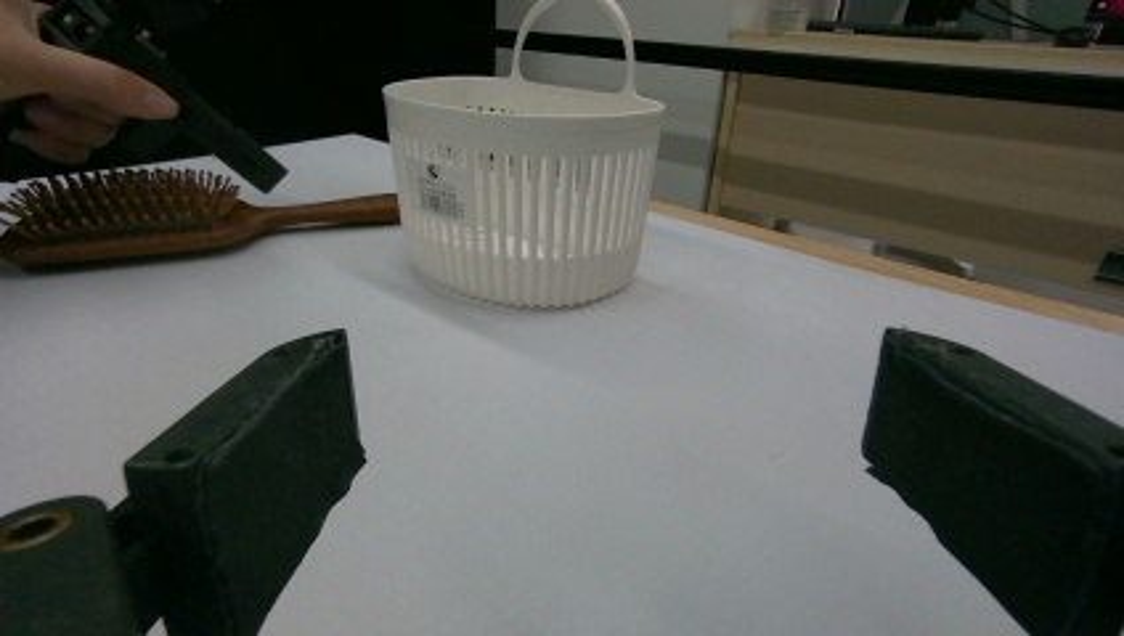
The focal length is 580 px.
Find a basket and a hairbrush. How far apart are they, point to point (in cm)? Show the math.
Basket: at (531, 186), depth ≈ 27.6 cm
Hairbrush: at (136, 215), depth ≈ 34.4 cm
Gap in the image plane ≈ 24.1 cm
Depth gap = 34.4 - 27.6 = 6.8 cm
Straight-line distance = √(gap in the image plane² + depth gap²) = √(24.1² + 6.8²) = 25.0 cm
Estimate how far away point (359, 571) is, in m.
0.165
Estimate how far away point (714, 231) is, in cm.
43.7
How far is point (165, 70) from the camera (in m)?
0.318
